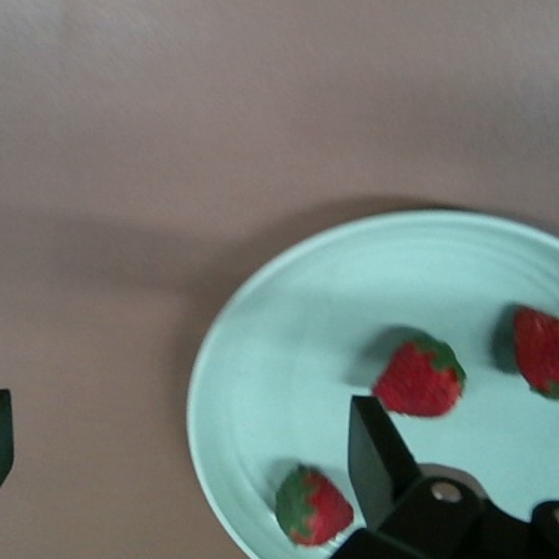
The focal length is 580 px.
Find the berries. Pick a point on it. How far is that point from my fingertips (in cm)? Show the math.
Where the fingertips would meet: at (181, 427), depth ≈ 16.4 cm
Berries: at (314, 503), depth ≈ 26.0 cm
Forward = object depth - fingertip depth = 26.0 - 16.4 = 9.6 cm
Right of the fingertips ≈ 5.4 cm
Down from the fingertips ≈ 7.2 cm
Distance = √(forward² + right² + down²) = √(9.6² + 5.4² + 7.2²) = 13.2 cm
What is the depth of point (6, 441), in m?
0.147
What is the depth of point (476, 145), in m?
0.229
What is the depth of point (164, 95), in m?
0.246
